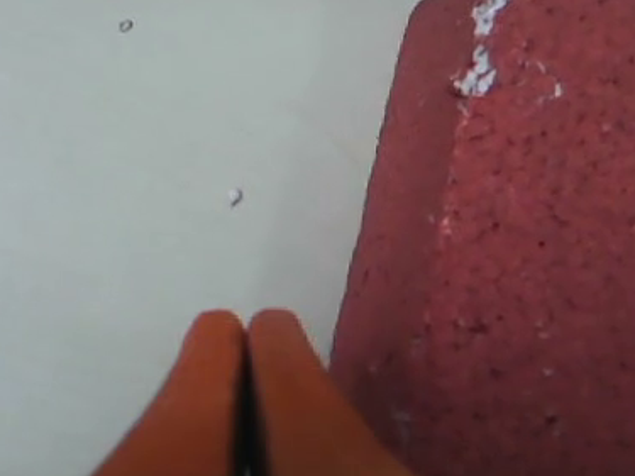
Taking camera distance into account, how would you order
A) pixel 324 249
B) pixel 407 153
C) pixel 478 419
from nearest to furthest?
1. pixel 478 419
2. pixel 407 153
3. pixel 324 249

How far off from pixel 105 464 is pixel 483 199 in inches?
3.83

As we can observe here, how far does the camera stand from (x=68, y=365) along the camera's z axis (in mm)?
189

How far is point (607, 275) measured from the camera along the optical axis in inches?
6.37

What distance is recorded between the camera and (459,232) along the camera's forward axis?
0.156m

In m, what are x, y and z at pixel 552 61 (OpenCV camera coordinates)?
(0.045, -0.034, 0.164)

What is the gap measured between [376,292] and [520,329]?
1.37 inches

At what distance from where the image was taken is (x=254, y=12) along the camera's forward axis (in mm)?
206

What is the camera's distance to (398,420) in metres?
0.152

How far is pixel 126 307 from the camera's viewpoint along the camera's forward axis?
0.193 meters

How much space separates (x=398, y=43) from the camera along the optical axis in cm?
21.6

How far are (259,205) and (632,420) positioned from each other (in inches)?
3.58

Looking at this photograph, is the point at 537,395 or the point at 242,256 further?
the point at 242,256

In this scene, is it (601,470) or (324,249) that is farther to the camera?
(324,249)

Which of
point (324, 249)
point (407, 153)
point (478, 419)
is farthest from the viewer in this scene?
point (324, 249)

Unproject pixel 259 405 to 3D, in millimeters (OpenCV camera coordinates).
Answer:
(-6, 18, 92)

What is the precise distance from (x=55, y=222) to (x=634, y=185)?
4.86 inches

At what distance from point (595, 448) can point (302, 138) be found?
0.309ft

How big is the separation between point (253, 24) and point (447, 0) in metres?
0.050

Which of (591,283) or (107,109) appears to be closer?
(591,283)

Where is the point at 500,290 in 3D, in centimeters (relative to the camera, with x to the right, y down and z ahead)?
(3.3, 0.9, 15.6)

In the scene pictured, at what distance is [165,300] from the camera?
19.6 cm

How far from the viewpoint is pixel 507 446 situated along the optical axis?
6.03 inches
